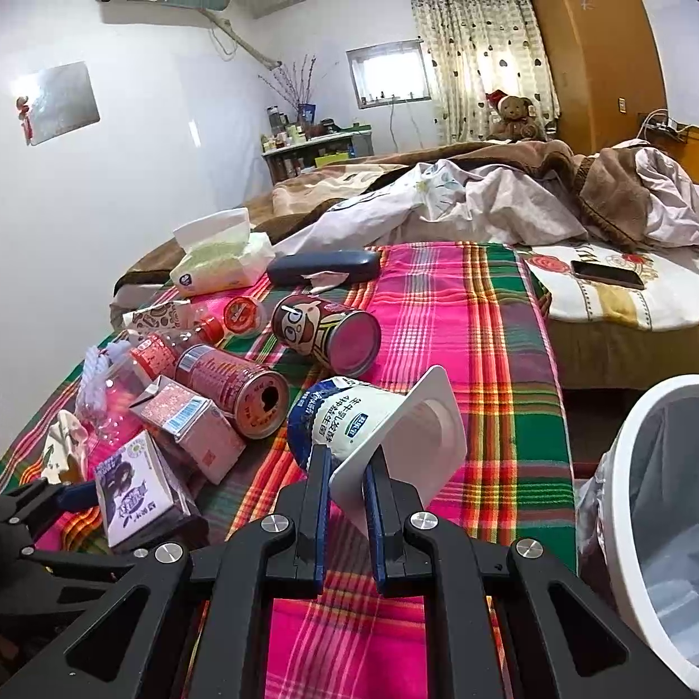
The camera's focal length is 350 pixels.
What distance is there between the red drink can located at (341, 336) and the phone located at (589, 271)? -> ~583mm
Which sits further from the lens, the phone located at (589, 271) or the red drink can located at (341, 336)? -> It's the phone.
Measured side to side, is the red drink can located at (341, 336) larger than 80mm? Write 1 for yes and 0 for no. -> 0
